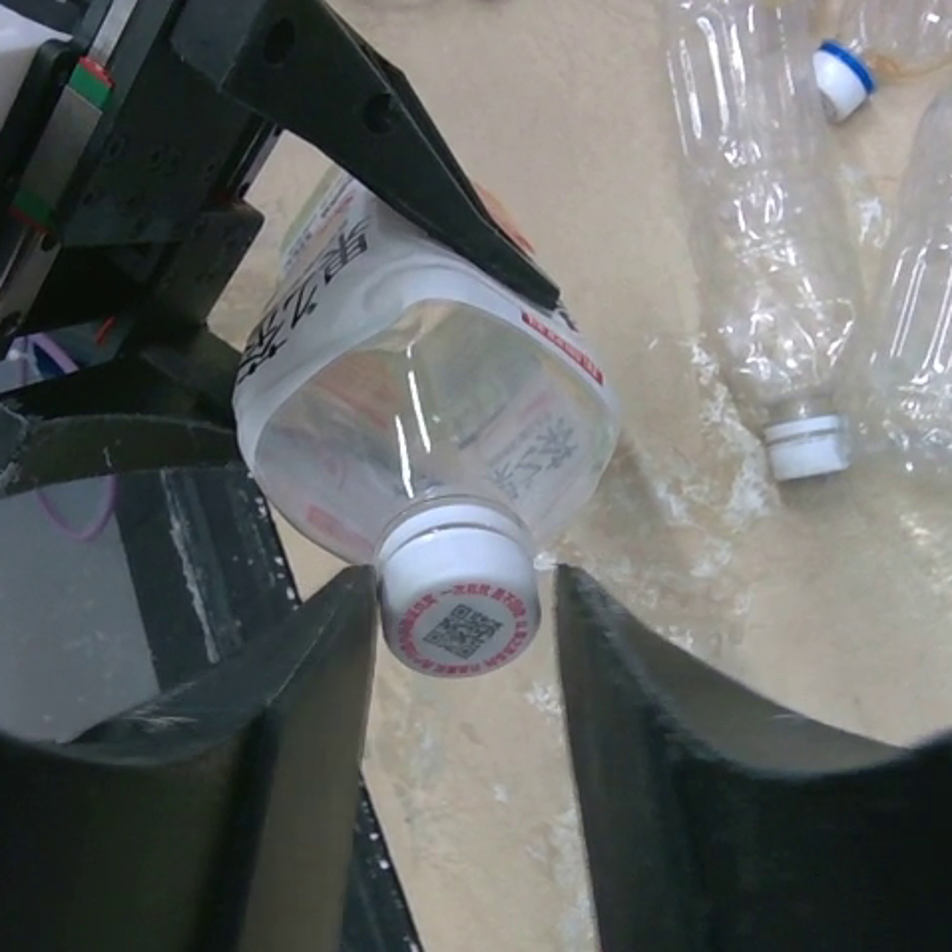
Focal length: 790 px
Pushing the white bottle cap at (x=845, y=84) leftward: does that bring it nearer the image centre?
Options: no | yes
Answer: yes
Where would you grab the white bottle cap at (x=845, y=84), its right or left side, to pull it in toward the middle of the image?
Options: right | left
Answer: left
